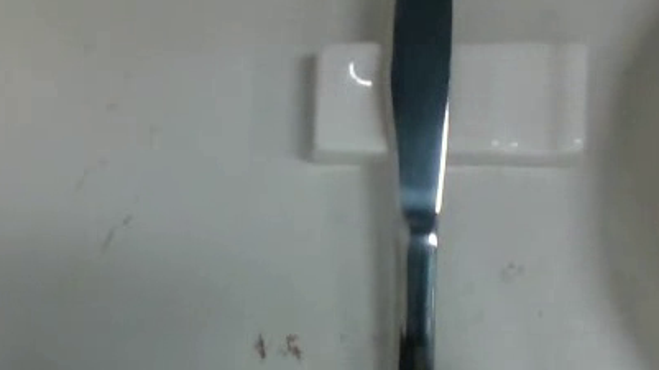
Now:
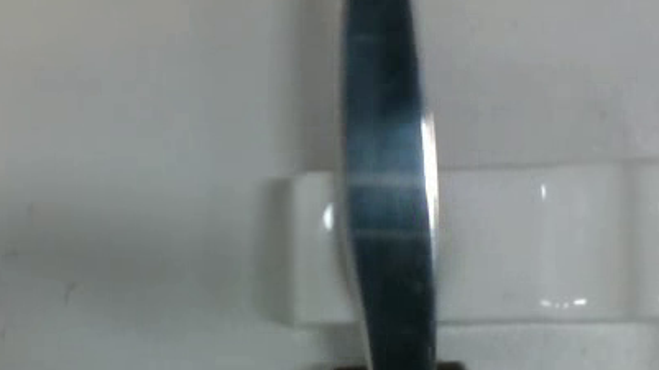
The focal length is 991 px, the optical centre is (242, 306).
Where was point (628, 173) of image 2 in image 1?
[557, 51]
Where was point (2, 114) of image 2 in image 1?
[115, 1]
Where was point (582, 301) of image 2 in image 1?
[519, 142]
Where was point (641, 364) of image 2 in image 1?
[565, 199]
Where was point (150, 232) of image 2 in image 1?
[215, 91]
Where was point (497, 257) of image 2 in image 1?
[460, 108]
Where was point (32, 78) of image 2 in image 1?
out of view
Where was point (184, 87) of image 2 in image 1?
out of view
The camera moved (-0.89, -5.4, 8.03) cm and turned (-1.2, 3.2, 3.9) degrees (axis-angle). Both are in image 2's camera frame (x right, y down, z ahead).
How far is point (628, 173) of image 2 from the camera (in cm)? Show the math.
Match in image 1: (557, 51)
Lens distortion: small
With the camera's turn undone = (557, 51) rotated by (1.2, -3.2, -3.9) degrees = (480, 14)
Shift in y = 14 − 173 = -159 px
Pixels from centre = 14 − 306 = -292 px
Depth = (focal length × move down − pixels from centre × move ahead) ÷ shift = (991 × (-5.4) − (-292) × 8.03) ÷ (-159) = (-5351.4 − (-2344.76)) ÷ (-159) = -3006.64 ÷ (-159) = 18.9 cm
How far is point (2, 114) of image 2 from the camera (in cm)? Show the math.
Match in image 1: (115, 1)
Lens distortion: small
With the camera's turn undone = (115, 1) rotated by (1.2, -3.2, -3.9) degrees = (36, -13)
Shift in y = -13 − 114 = -127 px
Pixels from centre = -13 − 306 = -319 px
Depth = (focal length × move down − pixels from centre × move ahead) ÷ shift = (991 × (-5.4) − (-319) × 8.03) ÷ (-127) = (-5351.4 − (-2561.57)) ÷ (-127) = -2789.83 ÷ (-127) = 22.0 cm
